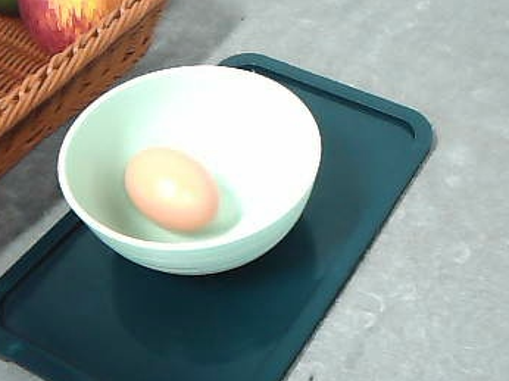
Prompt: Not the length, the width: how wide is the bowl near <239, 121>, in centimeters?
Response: 12.7 cm

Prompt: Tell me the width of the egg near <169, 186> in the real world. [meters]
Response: 0.055 m

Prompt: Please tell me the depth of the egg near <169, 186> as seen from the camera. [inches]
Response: 14.5 in

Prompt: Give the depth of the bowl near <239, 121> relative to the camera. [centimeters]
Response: 39.0 cm

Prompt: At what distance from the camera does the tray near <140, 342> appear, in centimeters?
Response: 34.7 cm

